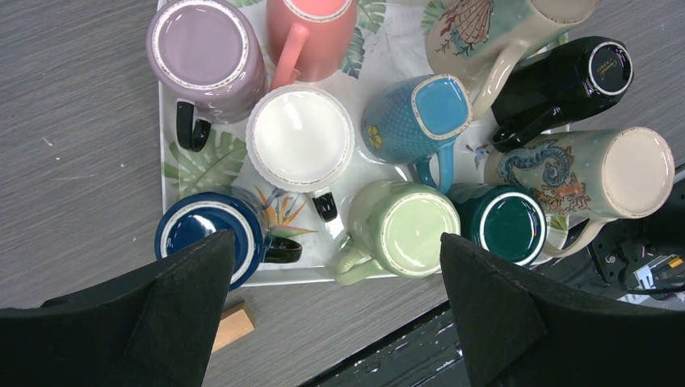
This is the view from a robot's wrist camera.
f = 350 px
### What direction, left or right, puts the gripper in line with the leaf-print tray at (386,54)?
right

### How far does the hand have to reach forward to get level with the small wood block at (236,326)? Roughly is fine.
4 cm

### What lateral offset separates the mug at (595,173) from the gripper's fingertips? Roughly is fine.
20 cm to the right

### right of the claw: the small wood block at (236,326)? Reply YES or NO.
NO

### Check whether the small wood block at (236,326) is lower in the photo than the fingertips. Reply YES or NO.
YES

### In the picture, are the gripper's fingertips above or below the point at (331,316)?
above

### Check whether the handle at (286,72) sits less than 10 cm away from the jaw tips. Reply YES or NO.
NO

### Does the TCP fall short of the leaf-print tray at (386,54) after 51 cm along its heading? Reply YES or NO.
NO

